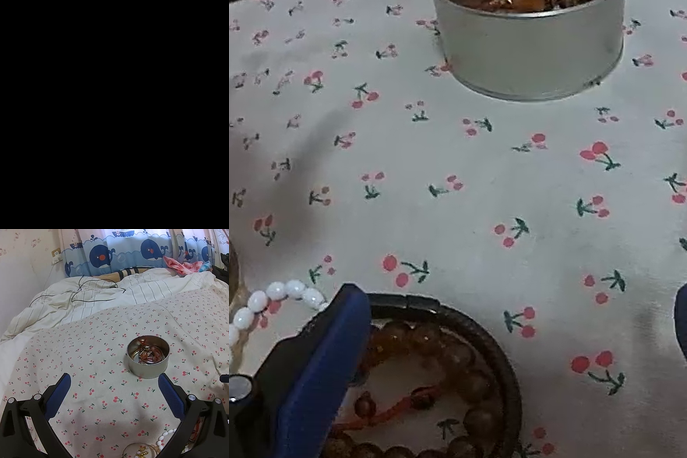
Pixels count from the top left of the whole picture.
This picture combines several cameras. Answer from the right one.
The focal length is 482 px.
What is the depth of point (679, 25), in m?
0.254
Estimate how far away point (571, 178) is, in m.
0.189
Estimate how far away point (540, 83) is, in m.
0.227
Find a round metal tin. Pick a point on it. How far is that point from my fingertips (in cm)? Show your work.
Where the fingertips would meet: pixel (527, 300), depth ≈ 12.9 cm
Round metal tin: pixel (529, 34), depth ≈ 20.5 cm
Ahead = object depth - fingertip depth = 20.5 - 12.9 = 7.6 cm
Right of the fingertips ≈ 0.2 cm
Down from the fingertips ≈ -9.5 cm
Distance = sqrt(ahead^2 + right^2 + down^2) = sqrt(7.6^2 + 0.2^2 + (-9.5)^2) = 12.2 cm
